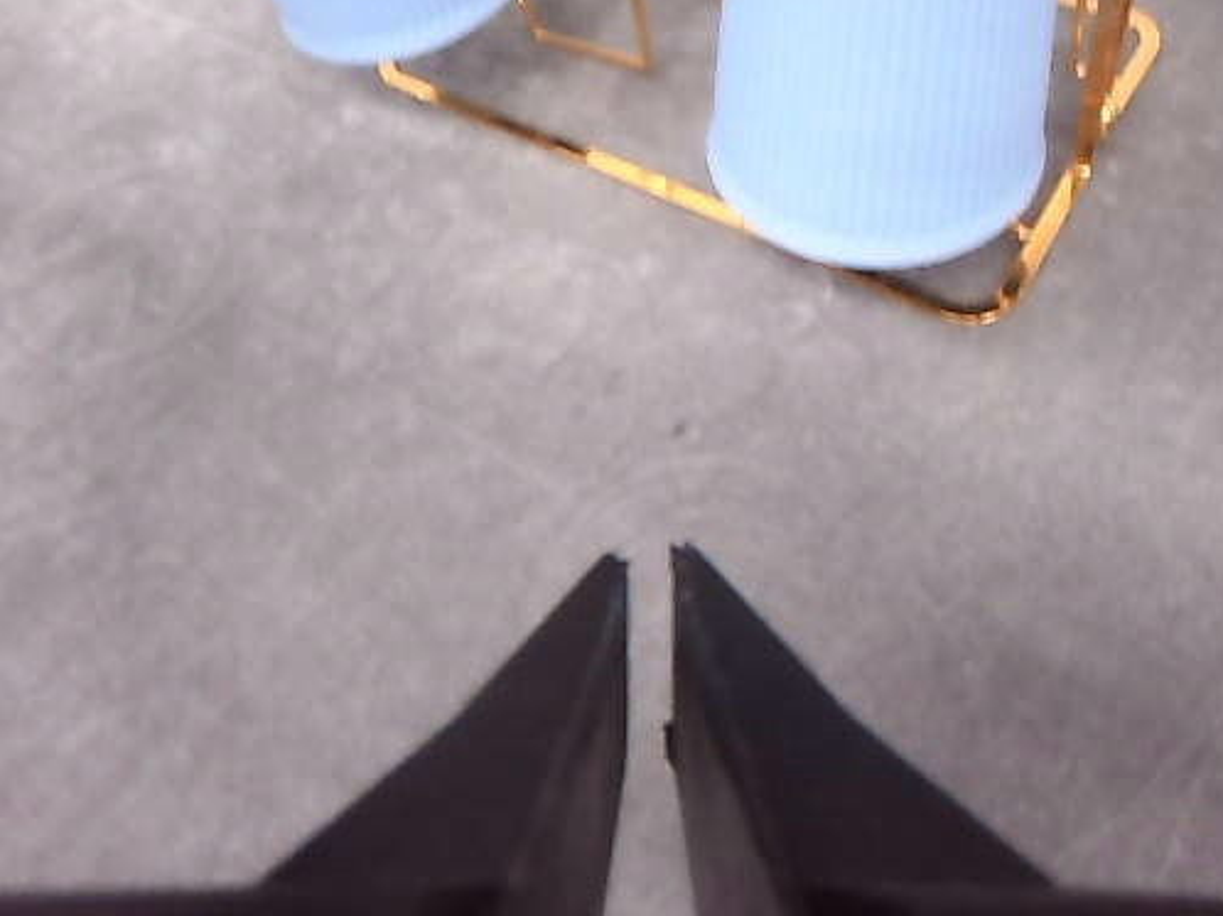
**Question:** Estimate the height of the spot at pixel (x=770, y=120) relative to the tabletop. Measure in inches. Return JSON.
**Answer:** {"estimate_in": 2.9}

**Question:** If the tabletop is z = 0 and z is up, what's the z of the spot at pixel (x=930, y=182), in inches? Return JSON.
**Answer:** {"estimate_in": 2.4}

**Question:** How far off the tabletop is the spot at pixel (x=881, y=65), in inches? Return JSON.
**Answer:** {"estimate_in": 3.6}

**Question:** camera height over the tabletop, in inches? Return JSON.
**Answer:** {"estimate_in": 9.8}

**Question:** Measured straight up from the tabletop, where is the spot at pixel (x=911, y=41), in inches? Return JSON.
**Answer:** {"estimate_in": 3.8}

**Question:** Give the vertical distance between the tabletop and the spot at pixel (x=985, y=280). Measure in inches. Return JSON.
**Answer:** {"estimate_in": 0.0}

